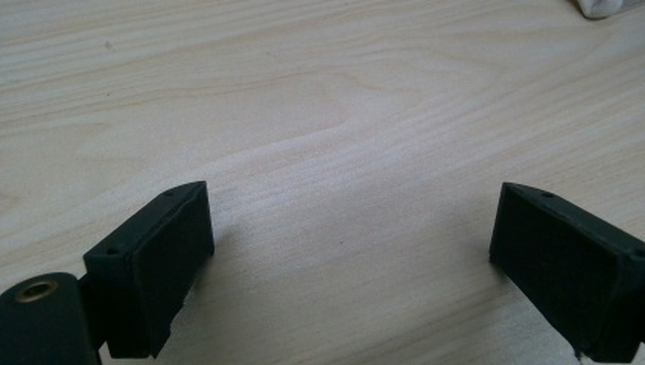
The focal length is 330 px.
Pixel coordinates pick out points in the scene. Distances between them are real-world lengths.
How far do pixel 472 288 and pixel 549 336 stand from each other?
24 mm

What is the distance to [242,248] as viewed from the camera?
10.5cm

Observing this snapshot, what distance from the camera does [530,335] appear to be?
0.306 feet

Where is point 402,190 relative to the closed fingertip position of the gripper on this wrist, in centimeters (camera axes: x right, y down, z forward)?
(1.8, -0.5, 0.0)

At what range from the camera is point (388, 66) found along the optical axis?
140 mm

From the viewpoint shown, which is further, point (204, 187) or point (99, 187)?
point (99, 187)

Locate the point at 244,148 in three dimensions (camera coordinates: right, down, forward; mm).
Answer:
(-29, -13, 122)

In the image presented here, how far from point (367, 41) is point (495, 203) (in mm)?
87

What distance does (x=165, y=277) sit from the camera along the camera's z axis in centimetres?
7.0

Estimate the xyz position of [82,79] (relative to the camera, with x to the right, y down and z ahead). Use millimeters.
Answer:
(-100, -43, 137)

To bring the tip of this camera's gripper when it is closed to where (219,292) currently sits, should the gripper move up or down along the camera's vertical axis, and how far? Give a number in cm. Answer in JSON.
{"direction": "down", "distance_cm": 2.6}

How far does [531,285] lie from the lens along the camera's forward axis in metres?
0.073

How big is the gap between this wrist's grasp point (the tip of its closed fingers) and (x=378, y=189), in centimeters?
1.1

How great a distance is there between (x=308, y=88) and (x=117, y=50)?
87 millimetres

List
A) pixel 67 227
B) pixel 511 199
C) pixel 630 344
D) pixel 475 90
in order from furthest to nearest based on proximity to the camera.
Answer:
pixel 475 90
pixel 67 227
pixel 511 199
pixel 630 344

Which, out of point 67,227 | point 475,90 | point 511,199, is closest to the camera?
point 511,199

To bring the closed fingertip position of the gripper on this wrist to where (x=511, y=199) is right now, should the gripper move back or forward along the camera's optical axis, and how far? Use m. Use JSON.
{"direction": "back", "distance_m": 0.035}

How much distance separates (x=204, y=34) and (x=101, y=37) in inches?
1.85

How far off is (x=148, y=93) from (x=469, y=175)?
128mm

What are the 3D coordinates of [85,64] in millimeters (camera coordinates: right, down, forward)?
(-102, -51, 141)

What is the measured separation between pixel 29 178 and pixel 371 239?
4.81 inches

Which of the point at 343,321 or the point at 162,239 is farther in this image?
the point at 343,321

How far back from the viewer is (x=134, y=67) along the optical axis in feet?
0.459

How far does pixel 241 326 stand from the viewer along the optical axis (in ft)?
0.312

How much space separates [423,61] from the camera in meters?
0.141

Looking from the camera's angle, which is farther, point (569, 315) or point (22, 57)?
point (22, 57)

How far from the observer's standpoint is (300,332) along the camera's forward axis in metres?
0.094
